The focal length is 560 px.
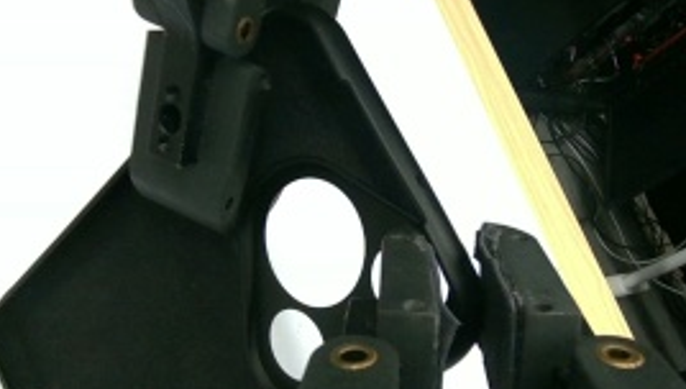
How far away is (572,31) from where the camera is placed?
4.908ft

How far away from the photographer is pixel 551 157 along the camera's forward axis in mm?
1833

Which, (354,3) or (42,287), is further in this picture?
(354,3)

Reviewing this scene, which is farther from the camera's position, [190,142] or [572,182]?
[572,182]

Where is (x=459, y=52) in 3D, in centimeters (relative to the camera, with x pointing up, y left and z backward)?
(13.8, -11.4, -54.2)

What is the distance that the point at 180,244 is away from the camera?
0.150m

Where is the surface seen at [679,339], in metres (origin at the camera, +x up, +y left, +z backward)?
(-0.485, -1.133, -1.722)

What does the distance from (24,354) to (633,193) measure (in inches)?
66.99

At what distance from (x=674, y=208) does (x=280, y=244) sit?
1.839 m

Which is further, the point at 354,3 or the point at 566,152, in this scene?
the point at 566,152

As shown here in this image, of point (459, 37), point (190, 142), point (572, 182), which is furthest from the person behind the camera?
point (572, 182)

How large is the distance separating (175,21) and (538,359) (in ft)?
0.293

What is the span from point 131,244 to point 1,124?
138 millimetres

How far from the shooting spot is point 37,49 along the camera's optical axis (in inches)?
11.19

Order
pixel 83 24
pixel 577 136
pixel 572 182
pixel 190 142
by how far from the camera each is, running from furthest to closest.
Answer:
pixel 577 136 → pixel 572 182 → pixel 83 24 → pixel 190 142

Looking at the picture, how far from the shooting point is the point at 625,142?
1759 millimetres

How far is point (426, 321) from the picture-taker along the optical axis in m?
0.075

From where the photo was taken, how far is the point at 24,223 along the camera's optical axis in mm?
240

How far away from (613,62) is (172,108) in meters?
2.082

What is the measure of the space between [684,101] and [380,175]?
6.007 feet

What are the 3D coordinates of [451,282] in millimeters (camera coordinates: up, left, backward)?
(-17, -21, -102)

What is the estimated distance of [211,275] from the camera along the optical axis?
14.8cm

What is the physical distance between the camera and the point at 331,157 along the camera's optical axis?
0.393ft
